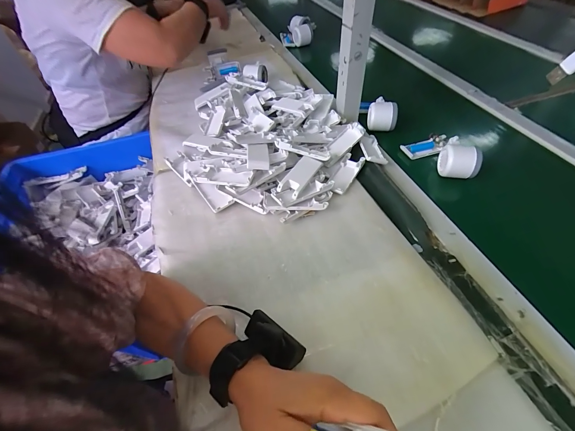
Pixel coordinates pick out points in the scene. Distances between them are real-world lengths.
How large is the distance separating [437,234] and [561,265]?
0.507 m

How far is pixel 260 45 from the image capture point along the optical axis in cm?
97.2

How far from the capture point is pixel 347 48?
517mm

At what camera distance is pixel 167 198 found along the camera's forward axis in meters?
0.484

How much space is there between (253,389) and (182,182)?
0.367 metres

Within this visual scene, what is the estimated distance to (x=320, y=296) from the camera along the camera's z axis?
0.372 meters

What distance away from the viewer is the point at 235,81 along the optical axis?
66.3 centimetres

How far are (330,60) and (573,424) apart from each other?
1.038 m

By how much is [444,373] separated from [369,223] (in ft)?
0.715

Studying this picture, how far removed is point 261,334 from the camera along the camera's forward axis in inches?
11.68

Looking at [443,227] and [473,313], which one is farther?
[443,227]

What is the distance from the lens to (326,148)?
0.546m

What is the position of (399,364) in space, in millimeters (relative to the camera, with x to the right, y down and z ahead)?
(126, 168, 313)

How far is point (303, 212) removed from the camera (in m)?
0.454

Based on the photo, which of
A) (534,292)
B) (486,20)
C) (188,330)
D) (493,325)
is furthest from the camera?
(486,20)

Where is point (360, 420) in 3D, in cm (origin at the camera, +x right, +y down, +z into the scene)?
(5.2, 14.8, 20.0)

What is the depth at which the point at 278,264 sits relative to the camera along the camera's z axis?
40.5 centimetres

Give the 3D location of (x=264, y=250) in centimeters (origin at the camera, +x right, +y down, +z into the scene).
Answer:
(-3.5, 5.4, 42.6)

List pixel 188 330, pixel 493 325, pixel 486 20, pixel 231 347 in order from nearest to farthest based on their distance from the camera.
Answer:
pixel 231 347 < pixel 188 330 < pixel 493 325 < pixel 486 20

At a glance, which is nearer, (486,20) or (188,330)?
(188,330)

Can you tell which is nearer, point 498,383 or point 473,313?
point 498,383

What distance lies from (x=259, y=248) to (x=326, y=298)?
0.127 m

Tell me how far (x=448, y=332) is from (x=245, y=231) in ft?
1.022
